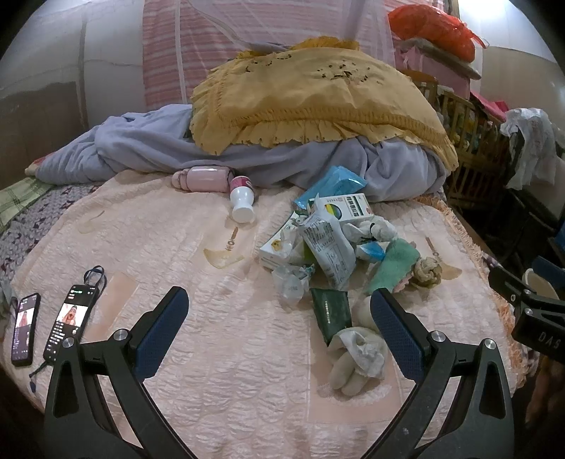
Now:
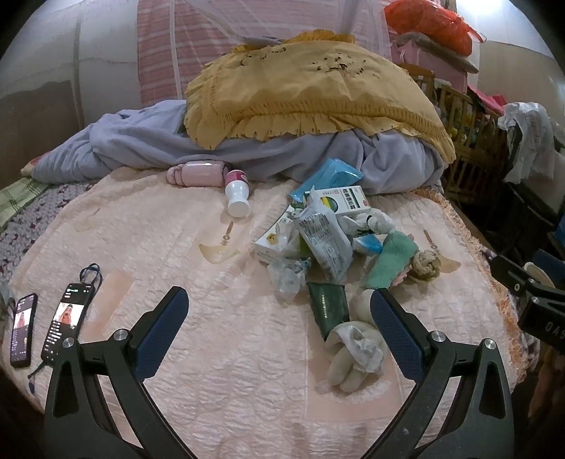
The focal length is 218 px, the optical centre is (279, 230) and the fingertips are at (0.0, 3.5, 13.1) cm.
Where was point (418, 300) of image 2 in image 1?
[419, 306]
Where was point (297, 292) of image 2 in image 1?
[301, 297]
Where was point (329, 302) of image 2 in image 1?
[332, 307]
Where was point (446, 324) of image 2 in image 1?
[446, 329]
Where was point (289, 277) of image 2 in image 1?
[292, 283]
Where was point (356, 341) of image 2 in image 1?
[358, 346]
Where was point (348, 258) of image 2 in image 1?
[351, 265]
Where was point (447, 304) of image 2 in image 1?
[447, 310]
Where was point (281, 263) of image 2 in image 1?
[285, 268]
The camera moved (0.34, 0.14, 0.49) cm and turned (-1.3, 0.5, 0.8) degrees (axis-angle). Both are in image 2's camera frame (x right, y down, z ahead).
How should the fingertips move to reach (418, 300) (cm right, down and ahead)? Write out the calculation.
Match in image 1: (419, 306)
Lens distortion: too large to triangulate
Depth by eye ≈ 24.7 cm
Right of the camera ≈ 19.4 cm
Down from the camera ≈ 9.7 cm
Offset = (right, down, depth) - fingertips = (19.4, 9.7, 24.7) - (0.0, 3.5, 13.1) = (19.4, 6.2, 11.6) cm
Between the fingers? no
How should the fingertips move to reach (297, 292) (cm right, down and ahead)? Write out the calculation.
Match in image 1: (301, 297)
Lens distortion: small
With the camera's turn undone = (301, 297) rotated by (1.3, -0.5, -0.8) degrees = (300, 291)
Shift in x = 300 - 297 = 3 px, too small to triangulate
Depth by eye ≈ 26.1 cm
Right of the camera ≈ 2.3 cm
Down from the camera ≈ 7.5 cm
Offset = (right, down, depth) - fingertips = (2.3, 7.5, 26.1) - (0.0, 3.5, 13.1) = (2.3, 4.0, 13.0) cm
Between the fingers? no
